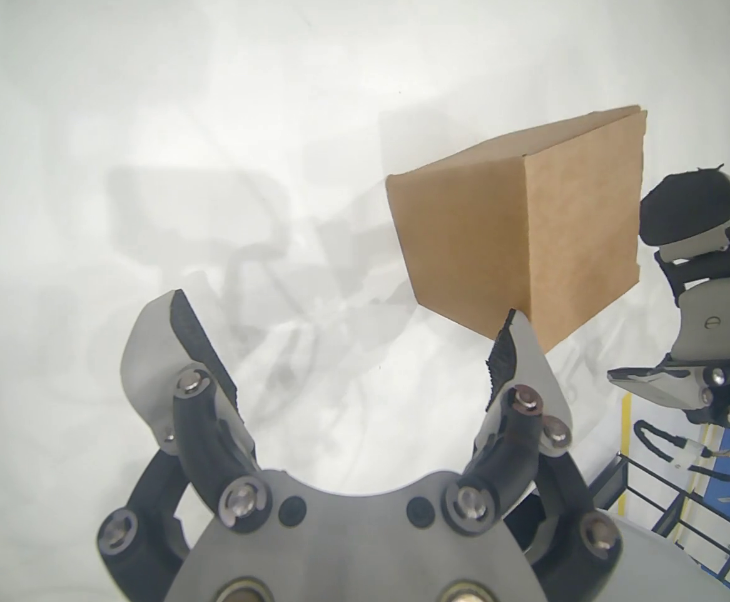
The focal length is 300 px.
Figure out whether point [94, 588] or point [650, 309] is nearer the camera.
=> point [94, 588]
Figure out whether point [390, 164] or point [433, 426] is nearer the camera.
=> point [390, 164]
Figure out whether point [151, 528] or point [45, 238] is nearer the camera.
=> point [151, 528]
